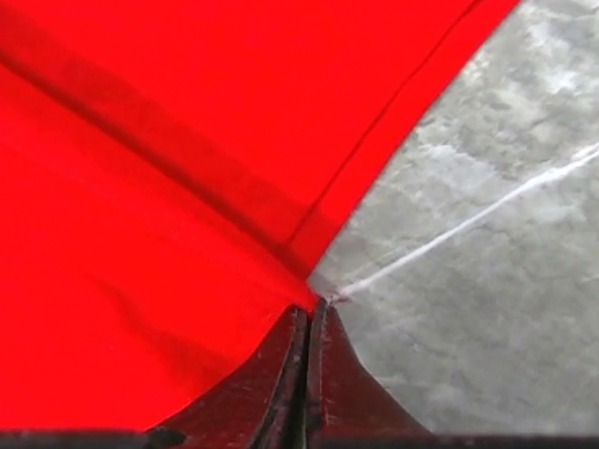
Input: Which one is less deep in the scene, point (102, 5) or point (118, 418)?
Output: Point (102, 5)
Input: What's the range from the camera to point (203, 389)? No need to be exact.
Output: Approximately 18 cm
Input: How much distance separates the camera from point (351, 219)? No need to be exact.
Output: Approximately 17 cm
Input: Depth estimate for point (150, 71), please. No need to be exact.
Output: Approximately 16 cm
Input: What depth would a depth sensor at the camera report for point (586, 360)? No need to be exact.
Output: Approximately 18 cm
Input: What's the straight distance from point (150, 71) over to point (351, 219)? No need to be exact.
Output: Approximately 6 cm
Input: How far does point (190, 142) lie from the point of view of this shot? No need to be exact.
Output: Approximately 16 cm
